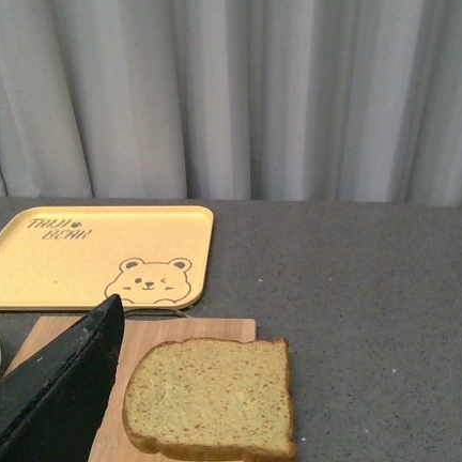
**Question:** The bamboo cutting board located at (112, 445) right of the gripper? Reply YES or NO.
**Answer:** NO

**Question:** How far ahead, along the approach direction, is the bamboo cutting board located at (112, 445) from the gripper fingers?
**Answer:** 13.0 cm

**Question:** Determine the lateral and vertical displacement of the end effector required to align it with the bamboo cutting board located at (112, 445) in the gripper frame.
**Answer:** left 12.7 cm; down 27.6 cm

